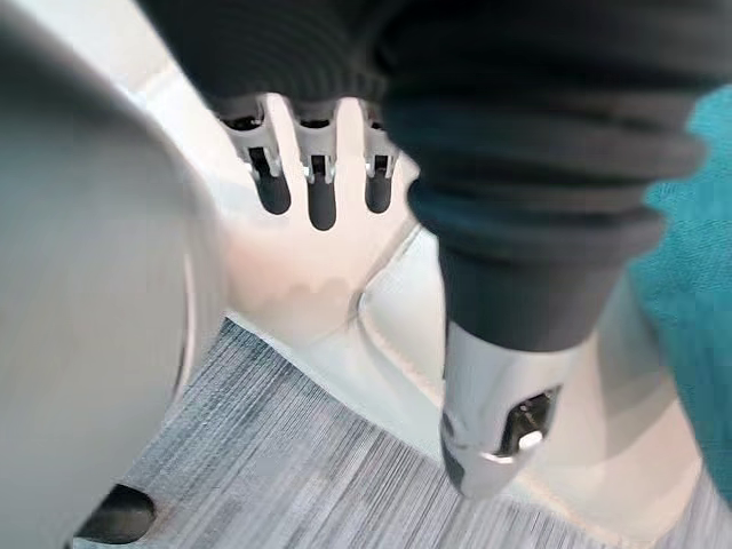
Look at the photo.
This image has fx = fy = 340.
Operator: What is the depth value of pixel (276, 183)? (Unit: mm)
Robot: 158
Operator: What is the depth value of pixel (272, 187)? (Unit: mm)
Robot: 160
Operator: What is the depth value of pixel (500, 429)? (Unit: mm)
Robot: 69
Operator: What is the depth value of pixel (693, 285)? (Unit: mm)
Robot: 179
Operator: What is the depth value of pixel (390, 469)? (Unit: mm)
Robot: 669
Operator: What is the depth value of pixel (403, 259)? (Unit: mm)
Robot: 235
